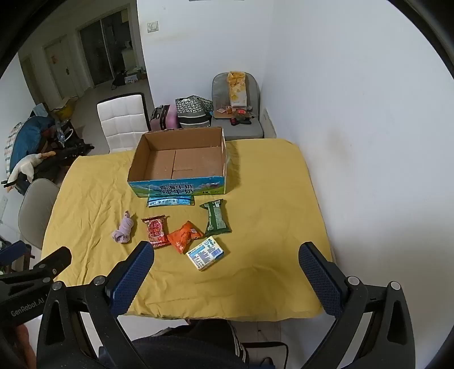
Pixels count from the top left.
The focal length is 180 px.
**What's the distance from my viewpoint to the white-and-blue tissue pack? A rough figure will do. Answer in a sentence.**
The distance from the camera to the white-and-blue tissue pack is 48 centimetres.

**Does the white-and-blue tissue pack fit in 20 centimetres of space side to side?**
yes

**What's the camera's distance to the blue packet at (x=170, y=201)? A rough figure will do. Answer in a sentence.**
The blue packet at (x=170, y=201) has a depth from the camera of 60 centimetres.

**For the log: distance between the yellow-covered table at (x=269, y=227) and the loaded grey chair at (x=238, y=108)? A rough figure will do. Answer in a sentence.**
The straight-line distance between the yellow-covered table and the loaded grey chair at (x=238, y=108) is 111 centimetres.

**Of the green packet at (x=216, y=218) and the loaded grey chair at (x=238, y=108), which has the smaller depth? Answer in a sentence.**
From the camera's viewpoint, the closer of the green packet at (x=216, y=218) and the loaded grey chair at (x=238, y=108) is the green packet.

